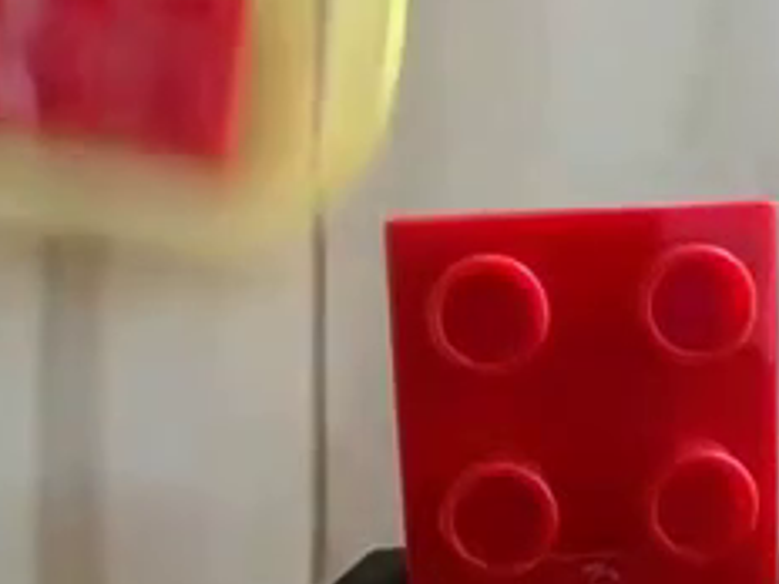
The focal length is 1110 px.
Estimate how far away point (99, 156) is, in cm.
15.8
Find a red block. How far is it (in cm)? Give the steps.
Position in the image: (585, 320)
Edges: (410, 578), (776, 560)
Size in pixels = sqrt((776 - 410)^2 + (578 - 560)^2) = 366 px
True size: about 2.9 cm
Distance = focal length * true size / size in pixels = 1110 * 2.9 / 366 = 8.8 cm
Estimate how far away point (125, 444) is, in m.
0.178
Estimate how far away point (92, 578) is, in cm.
17.7
